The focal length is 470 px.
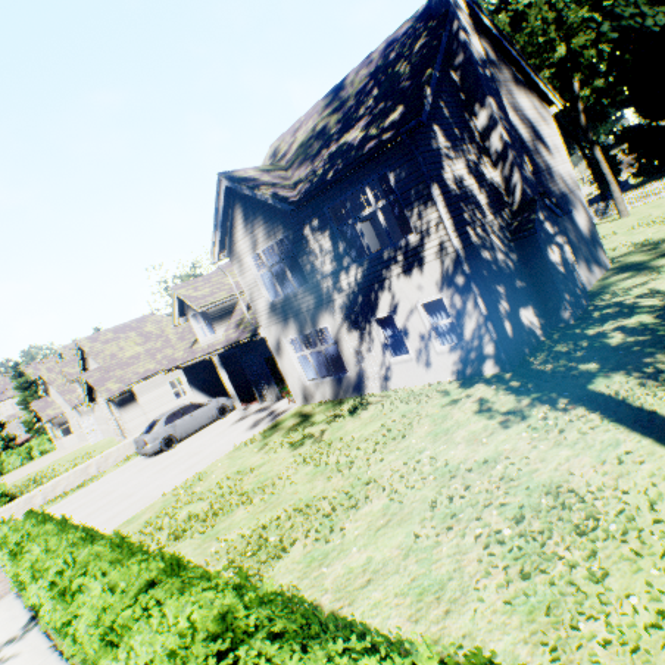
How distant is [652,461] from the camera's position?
6.30 meters

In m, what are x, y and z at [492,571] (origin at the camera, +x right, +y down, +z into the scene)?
(2.00, 2.95, 5.85)

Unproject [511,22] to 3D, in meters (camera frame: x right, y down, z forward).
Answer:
(13.32, -23.08, 32.86)

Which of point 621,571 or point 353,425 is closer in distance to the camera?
point 621,571

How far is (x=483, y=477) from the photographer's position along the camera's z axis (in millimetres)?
7981

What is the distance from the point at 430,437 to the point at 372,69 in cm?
1277

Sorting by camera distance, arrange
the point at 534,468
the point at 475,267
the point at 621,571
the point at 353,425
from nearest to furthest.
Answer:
the point at 621,571 → the point at 534,468 → the point at 475,267 → the point at 353,425

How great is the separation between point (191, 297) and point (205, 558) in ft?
46.8

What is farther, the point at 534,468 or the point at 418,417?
the point at 418,417

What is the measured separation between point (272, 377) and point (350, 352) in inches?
296

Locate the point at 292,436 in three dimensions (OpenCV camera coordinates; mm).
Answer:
(-1278, 3392, 15990)

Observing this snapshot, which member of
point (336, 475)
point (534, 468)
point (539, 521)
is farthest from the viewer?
point (336, 475)

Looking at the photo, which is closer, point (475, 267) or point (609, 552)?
point (609, 552)

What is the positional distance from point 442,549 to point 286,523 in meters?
4.12

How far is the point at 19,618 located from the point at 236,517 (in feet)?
16.6

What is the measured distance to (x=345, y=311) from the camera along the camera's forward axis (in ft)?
52.3

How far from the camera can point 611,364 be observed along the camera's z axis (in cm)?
984

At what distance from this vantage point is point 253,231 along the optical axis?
17692 mm

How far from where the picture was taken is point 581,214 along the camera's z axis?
17.9 metres

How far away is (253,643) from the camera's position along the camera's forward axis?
12.9 ft

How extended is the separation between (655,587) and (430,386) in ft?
31.9

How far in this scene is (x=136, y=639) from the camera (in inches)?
187

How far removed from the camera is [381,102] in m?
13.6
